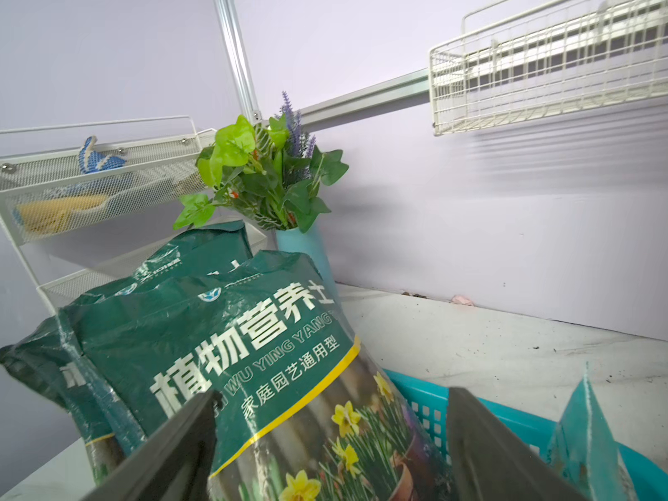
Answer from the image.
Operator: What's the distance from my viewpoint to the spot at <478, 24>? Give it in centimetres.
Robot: roughly 39.3 centimetres
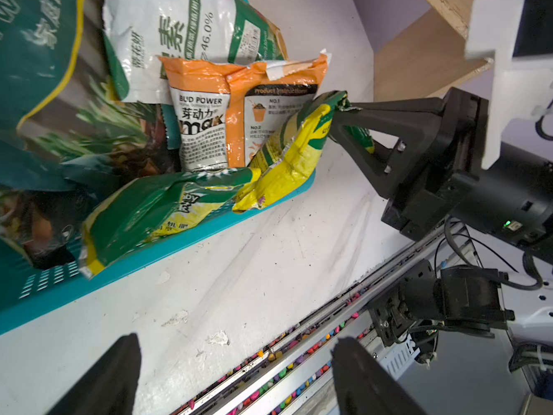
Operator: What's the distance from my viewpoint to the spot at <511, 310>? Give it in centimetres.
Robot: roughly 39.8 centimetres
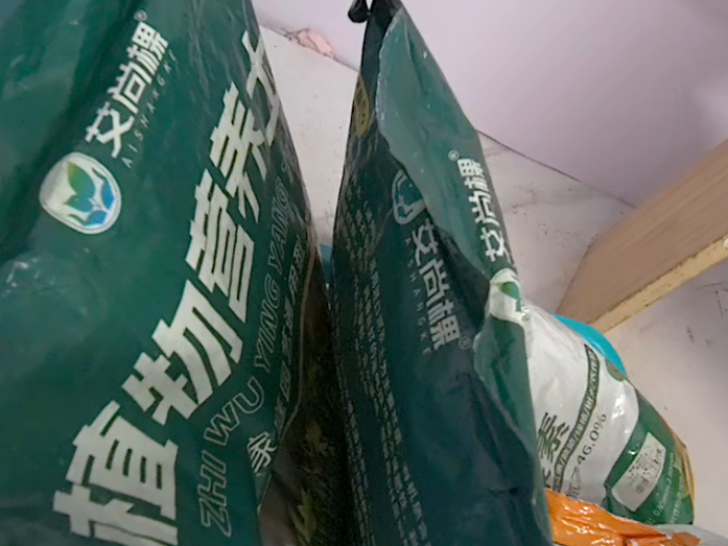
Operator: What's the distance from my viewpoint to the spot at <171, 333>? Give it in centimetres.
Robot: roughly 17.0 centimetres
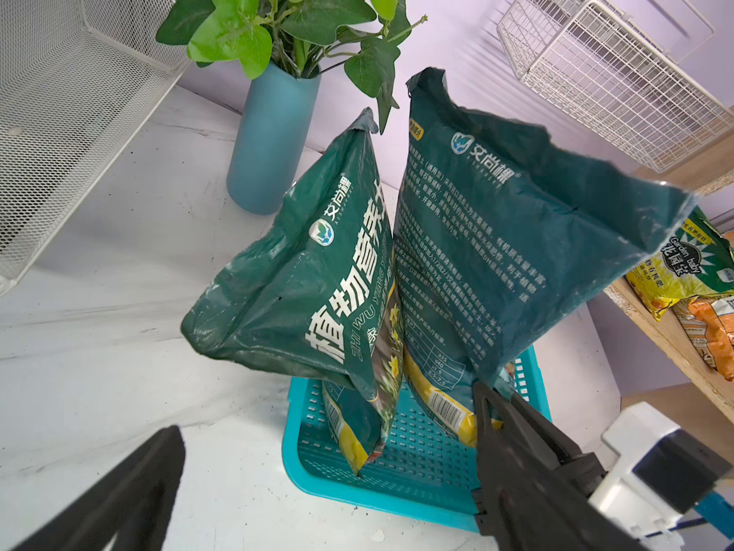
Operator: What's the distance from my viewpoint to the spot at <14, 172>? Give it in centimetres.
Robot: roughly 22.8 centimetres
